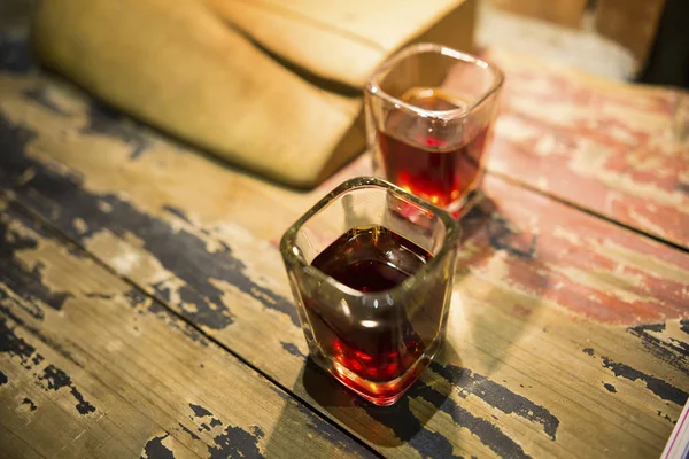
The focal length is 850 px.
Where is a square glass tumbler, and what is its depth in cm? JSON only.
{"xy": [381, 317], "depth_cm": 26.1}
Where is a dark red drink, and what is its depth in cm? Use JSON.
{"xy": [387, 325], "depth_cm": 26.4}
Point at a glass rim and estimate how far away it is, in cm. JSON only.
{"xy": [361, 184], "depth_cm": 28.9}
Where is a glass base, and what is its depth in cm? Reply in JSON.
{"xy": [378, 387], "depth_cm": 28.5}
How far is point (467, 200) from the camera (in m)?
0.362
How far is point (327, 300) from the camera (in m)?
0.264
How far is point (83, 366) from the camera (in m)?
0.311
